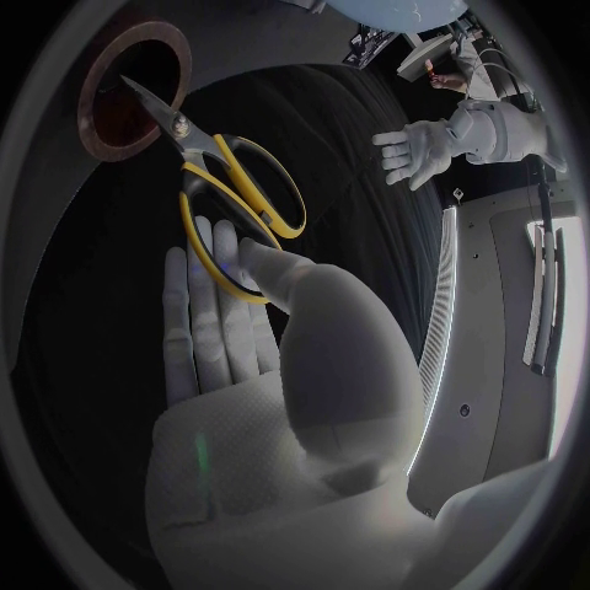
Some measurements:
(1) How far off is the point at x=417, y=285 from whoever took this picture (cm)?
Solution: 113.2cm.
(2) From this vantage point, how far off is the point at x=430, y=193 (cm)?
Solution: 160.6cm.
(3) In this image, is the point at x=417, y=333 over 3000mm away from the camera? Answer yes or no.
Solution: No.
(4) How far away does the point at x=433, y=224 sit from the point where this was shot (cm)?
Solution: 151.4cm.
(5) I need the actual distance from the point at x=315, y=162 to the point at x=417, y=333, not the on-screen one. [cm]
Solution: 129.1cm.
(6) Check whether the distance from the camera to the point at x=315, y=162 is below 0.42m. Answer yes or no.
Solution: No.
